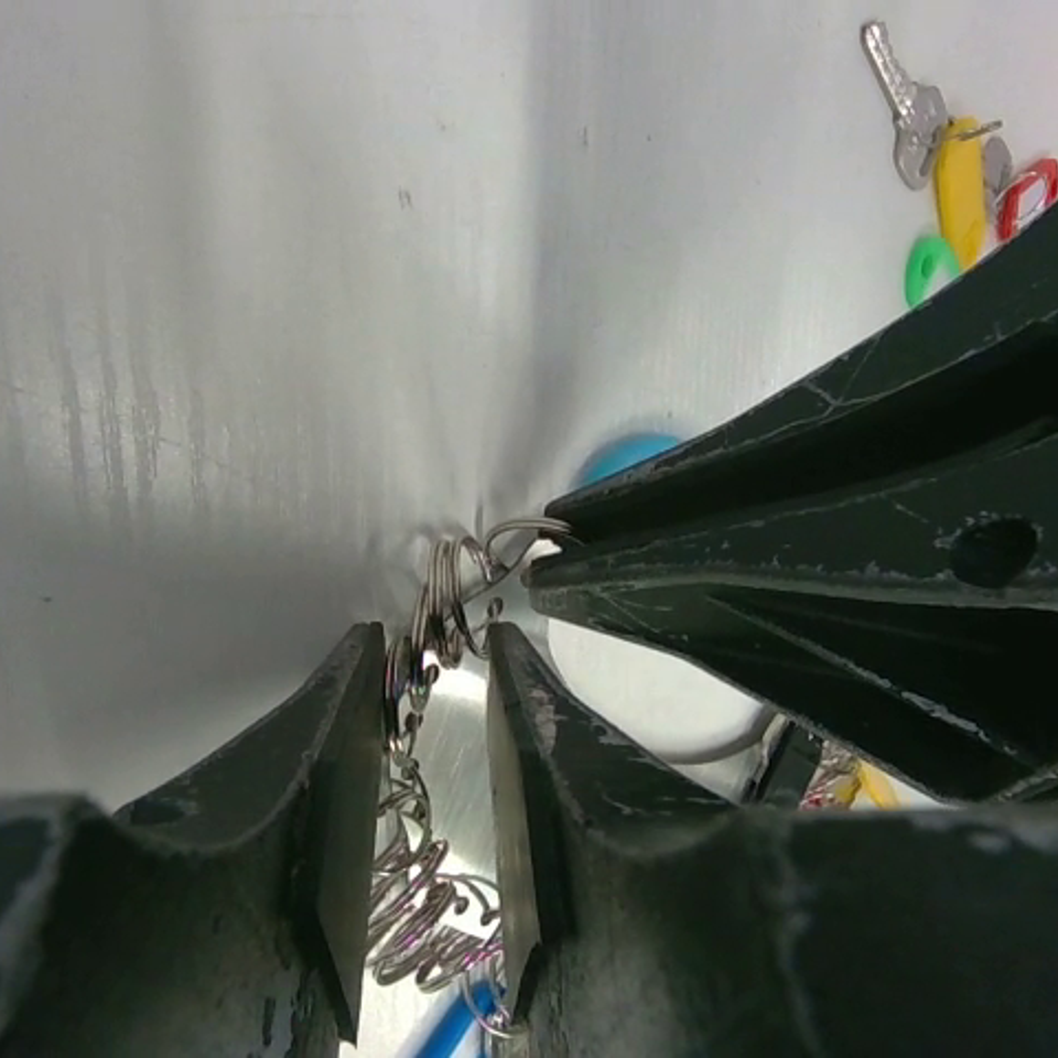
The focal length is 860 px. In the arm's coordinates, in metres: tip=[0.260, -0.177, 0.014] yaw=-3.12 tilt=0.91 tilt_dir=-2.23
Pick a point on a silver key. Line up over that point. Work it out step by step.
Silver key: pixel (918, 104)
Spot straight below the gripper: (409, 629)
Gap right in the picture ≈ 0.170 m
Gap up in the picture ≈ 0.111 m
Picture right, in the arm's axes = (cos(yaw), sin(yaw)) = (cos(-3.12), sin(-3.12)) = (-1.000, -0.022)
Picture up, in the arm's axes = (-sin(yaw), cos(yaw)) = (0.022, -1.000)
Move = gap right × picture right + gap up × picture up = 0.170 × (-1.000, -0.022) + 0.111 × (0.022, -1.000) = (-0.168, -0.115) m
New position = tip + move = (0.260, -0.177) + (-0.168, -0.115) = (0.092, -0.292) m
Distance to move = √((-0.168)² + (-0.115)²) = 0.204 m
Lined up before moving (within 0.02 m)? 0.204 ≥ 0.02, so no
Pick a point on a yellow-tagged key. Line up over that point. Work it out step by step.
Yellow-tagged key: pixel (962, 155)
Spot straight below the gripper: (409, 629)
Gap right in the picture ≈ 0.196 m
Gap up in the picture ≈ 0.102 m
Picture right, in the arm's axes = (cos(yaw), sin(yaw)) = (cos(-3.12), sin(-3.12)) = (-1.000, -0.022)
Picture up, in the arm's axes = (-sin(yaw), cos(yaw)) = (0.022, -1.000)
Move = gap right × picture right + gap up × picture up = 0.196 × (-1.000, -0.022) + 0.102 × (0.022, -1.000) = (-0.194, -0.106) m
New position = tip + move = (0.260, -0.177) + (-0.194, -0.106) = (0.066, -0.283) m
Distance to move = √((-0.194)² + (-0.106)²) = 0.221 m
Lined up before moving (within 0.02 m)? 0.221 ≥ 0.02, so no
